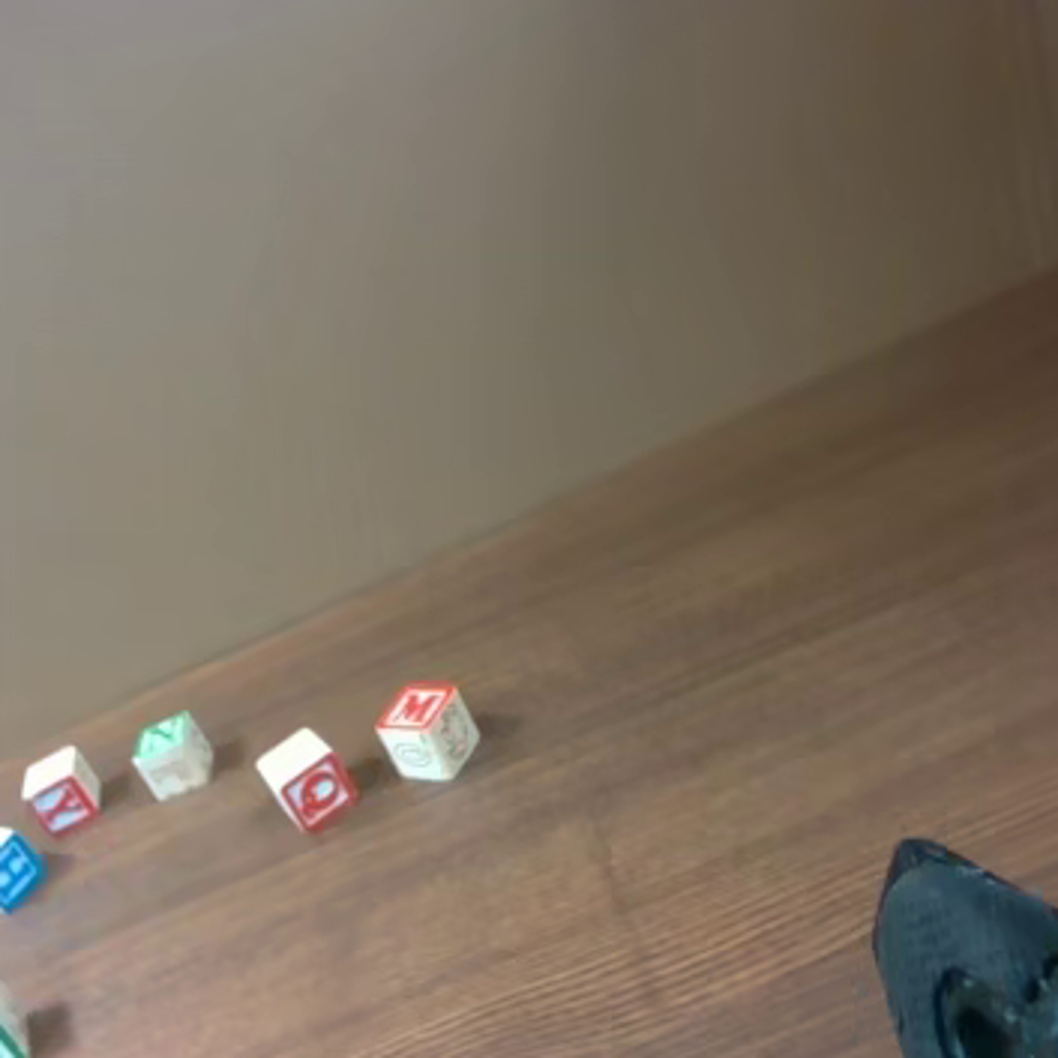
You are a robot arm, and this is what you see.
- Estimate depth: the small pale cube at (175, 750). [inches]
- around 19.6 inches
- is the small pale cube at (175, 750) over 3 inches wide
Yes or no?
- no
